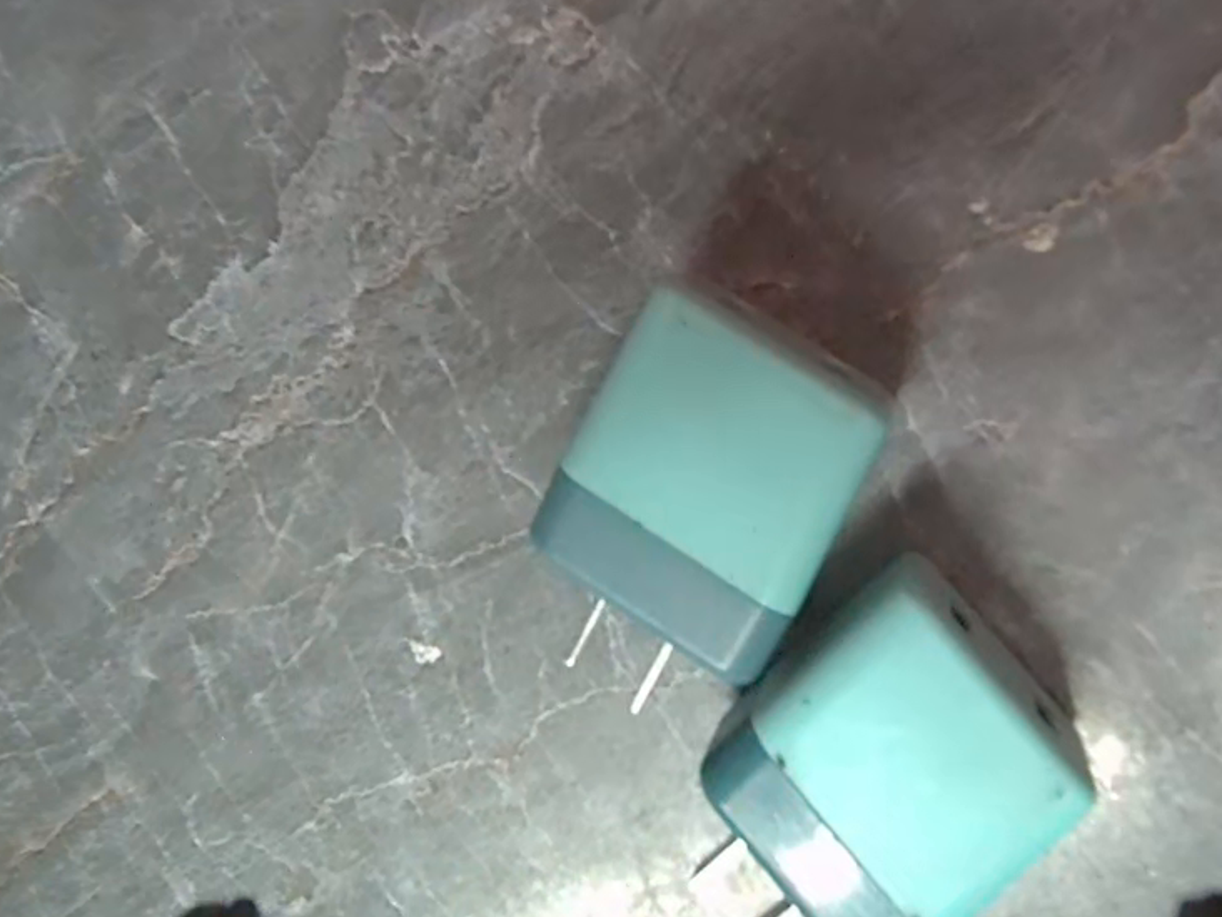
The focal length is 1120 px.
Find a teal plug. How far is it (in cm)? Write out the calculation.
Position in the image: (900, 780)
Endpoints: (774, 886), (1017, 661)
Span in pixels = √((1017 − 774)² + (886 − 661)²) = 331 px
Actual span ≈ 4.8 cm
Distance = focal length × actual span / span in pixels = 1120 × 4.8 / 331 = 16.2 cm
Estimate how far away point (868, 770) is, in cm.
16.3
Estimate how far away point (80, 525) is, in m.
0.221
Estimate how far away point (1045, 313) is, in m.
0.179
